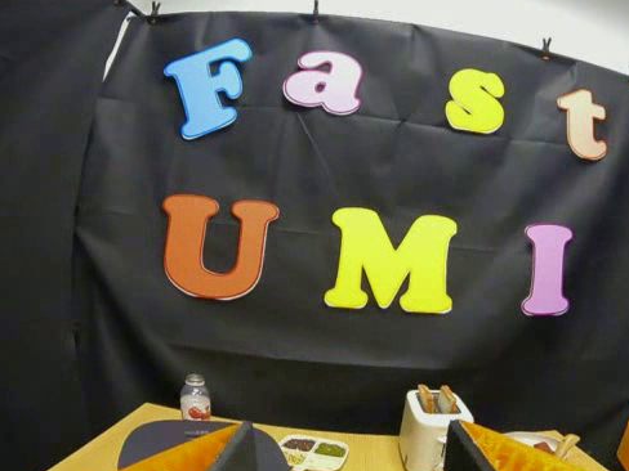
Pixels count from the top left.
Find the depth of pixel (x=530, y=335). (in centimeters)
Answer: ~97.2 cm
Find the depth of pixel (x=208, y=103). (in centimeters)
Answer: ~111.9 cm
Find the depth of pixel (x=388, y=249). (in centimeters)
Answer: ~107.2 cm
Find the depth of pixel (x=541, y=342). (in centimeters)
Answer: ~95.7 cm
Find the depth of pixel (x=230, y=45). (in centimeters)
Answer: ~112.8 cm
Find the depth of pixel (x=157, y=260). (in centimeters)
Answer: ~107.4 cm
